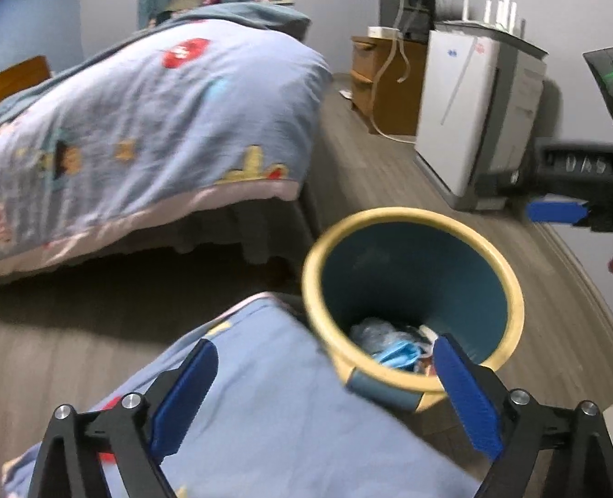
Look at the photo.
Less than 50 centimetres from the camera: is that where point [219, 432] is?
yes
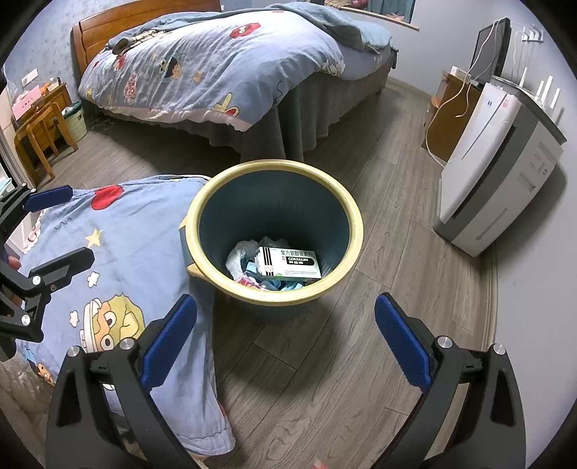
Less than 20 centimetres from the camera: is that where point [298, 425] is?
no
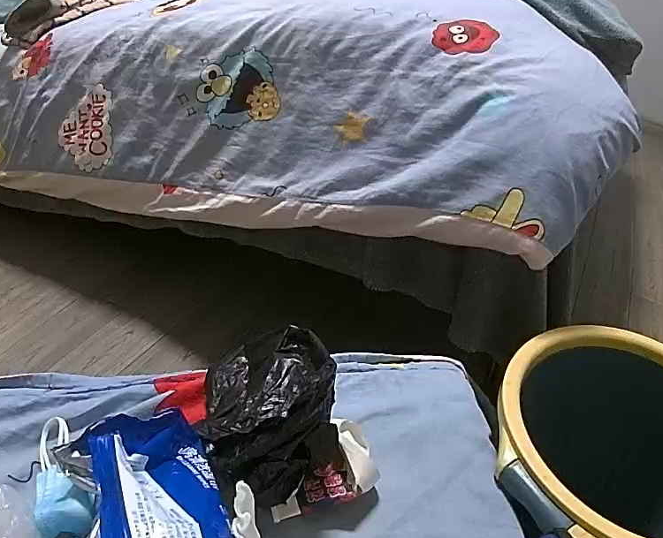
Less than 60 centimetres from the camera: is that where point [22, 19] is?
no
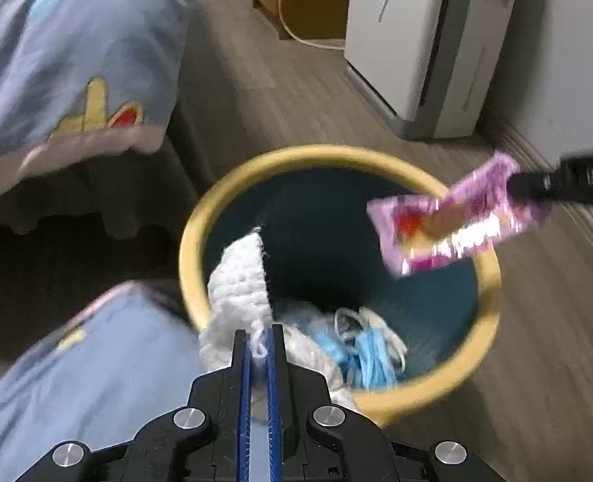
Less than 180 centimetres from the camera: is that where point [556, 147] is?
yes
